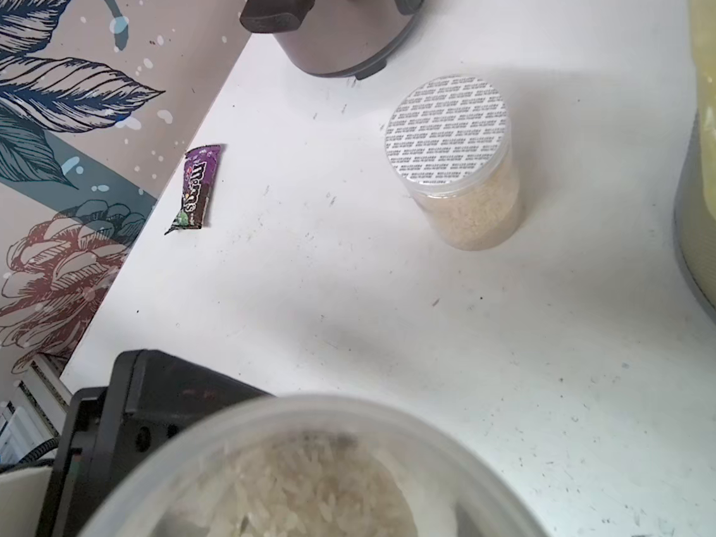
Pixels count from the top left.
**Question:** Checking: how far is pixel column 676, row 166 from my camera right now, in mm? Number only.
**Answer:** 351

**Question:** Checking: how far is pixel column 447, row 535 from my camera right now, in mm? Number only.
**Answer:** 79

**Question:** Checking: how far is pixel column 238, row 265 from my camera right now, in mm? Number only.
**Answer:** 492

**Question:** Checking: how far is pixel column 499, row 456 from my camera right now, in mm? Number only.
**Answer:** 335

**Question:** Checking: how far is pixel column 344, row 175 from my camera right now, in mm? Number only.
**Answer:** 474

**Question:** Checking: how far is pixel column 4, row 434 from my camera right now, in mm? Number only.
**Answer:** 560

